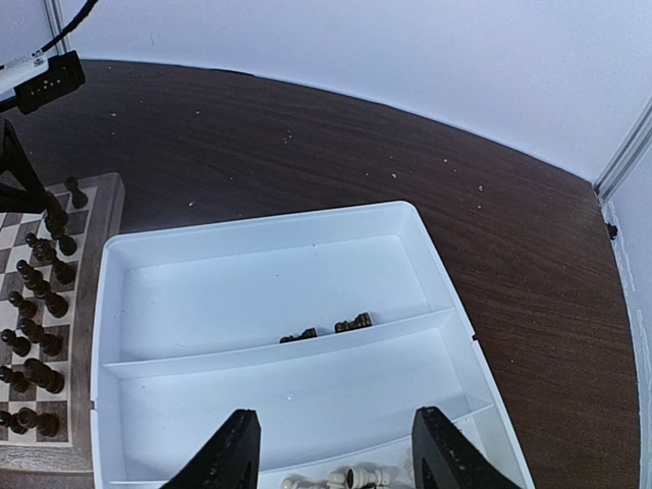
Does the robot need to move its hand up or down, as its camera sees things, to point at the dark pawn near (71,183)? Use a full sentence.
In the camera picture, the vertical way to aim at the dark pawn near (71,183) is up.
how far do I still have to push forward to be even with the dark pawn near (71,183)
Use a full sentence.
The along-axis distance from the fingertips to the dark pawn near (71,183) works out to 198 millimetres.
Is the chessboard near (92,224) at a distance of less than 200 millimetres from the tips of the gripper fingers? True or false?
False.
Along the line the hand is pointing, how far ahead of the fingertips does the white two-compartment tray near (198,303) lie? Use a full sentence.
The axial distance from the jaws to the white two-compartment tray near (198,303) is 158 millimetres.
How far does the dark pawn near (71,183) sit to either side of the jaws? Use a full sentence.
Laterally, the dark pawn near (71,183) lies away from the gripper tips by 248 millimetres left.
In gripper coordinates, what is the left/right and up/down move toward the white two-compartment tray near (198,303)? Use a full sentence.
The alignment correction needed for the white two-compartment tray near (198,303) in the gripper frame is 109 millimetres left and 64 millimetres down.
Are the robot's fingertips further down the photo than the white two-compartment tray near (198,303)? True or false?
True.
